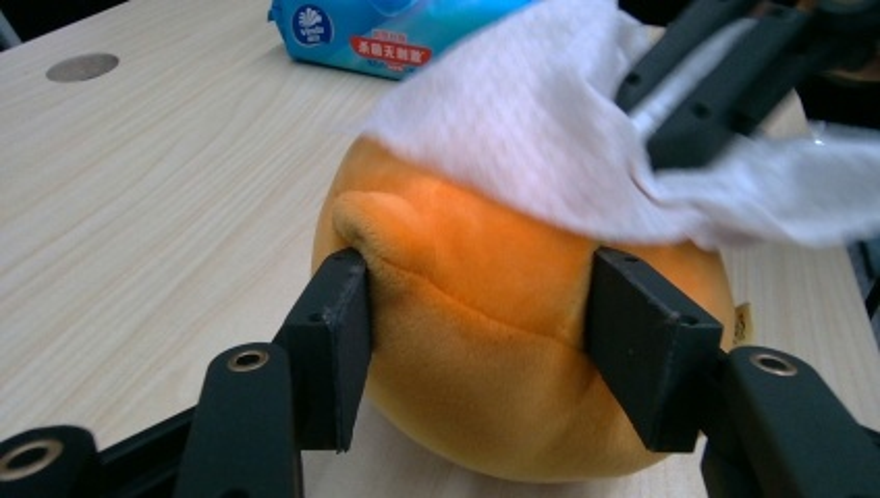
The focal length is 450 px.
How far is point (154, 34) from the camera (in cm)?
38.8
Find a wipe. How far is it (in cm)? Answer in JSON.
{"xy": [505, 119], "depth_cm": 10.5}
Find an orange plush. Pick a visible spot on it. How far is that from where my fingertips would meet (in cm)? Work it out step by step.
Where the fingertips would meet: pixel (481, 274), depth ≈ 11.2 cm
Orange plush: pixel (484, 382), depth ≈ 8.7 cm
Forward = object depth - fingertip depth = 8.7 - 11.2 = -2.5 cm
Right of the fingertips ≈ -0.2 cm
Down from the fingertips ≈ 2.0 cm
Distance = √(forward² + right² + down²) = √((-2.5)² + (-0.2)² + 2.0²) = 3.2 cm
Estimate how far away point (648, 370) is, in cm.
7.1
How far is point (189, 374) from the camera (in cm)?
17.1
